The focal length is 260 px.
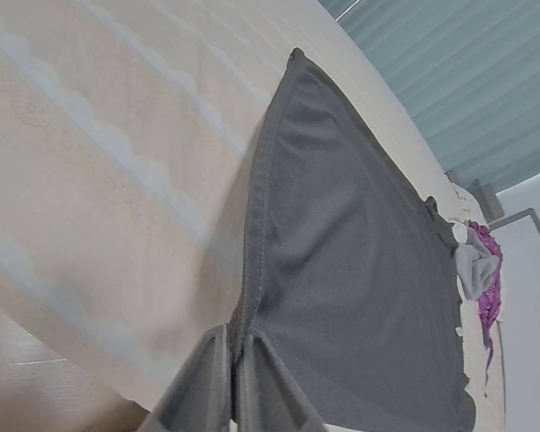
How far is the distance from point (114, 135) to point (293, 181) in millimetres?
135

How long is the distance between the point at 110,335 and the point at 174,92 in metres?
0.15

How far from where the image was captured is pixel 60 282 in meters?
0.09

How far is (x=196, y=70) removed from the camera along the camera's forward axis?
183 mm

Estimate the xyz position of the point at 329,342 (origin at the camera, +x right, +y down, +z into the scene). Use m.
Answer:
(0.042, 0.086, 0.166)

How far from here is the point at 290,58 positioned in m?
0.32

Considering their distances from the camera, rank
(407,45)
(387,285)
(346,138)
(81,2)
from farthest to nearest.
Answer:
(407,45)
(346,138)
(387,285)
(81,2)

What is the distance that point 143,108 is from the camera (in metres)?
0.14

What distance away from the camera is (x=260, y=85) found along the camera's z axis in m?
0.24

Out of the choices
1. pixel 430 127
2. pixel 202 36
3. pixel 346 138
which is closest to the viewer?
pixel 202 36

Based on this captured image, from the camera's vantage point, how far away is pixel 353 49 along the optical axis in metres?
0.86

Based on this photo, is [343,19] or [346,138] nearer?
[346,138]

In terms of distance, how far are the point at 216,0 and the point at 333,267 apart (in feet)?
1.15

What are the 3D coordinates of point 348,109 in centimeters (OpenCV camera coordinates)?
(12.4, -16.1, 37.2)

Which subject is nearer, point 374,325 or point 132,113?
point 132,113

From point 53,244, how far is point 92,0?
0.19 metres

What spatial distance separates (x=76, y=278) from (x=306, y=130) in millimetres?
235

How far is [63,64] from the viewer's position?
10.5 cm

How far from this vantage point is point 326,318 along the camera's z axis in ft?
0.56

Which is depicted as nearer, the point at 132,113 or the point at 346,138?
the point at 132,113

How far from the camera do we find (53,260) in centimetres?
8.6

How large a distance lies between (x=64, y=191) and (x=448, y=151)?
2.12 m

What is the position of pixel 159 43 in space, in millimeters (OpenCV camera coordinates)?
(-84, -137, 165)
